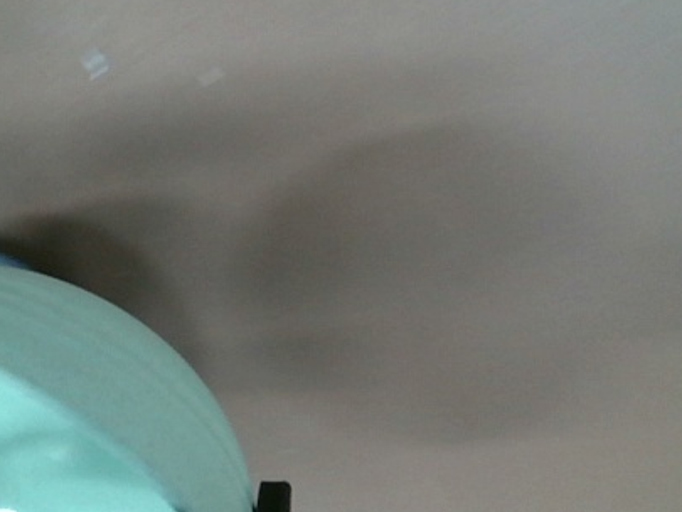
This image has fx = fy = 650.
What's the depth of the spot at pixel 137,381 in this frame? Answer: Maybe 11.5 cm.
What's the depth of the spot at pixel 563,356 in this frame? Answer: Maybe 26.7 cm.
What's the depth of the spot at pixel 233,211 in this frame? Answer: Maybe 26.7 cm.
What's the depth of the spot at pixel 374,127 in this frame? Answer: Maybe 24.7 cm.
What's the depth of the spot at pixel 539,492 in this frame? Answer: Maybe 29.2 cm.
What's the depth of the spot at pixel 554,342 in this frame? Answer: Maybe 26.6 cm.
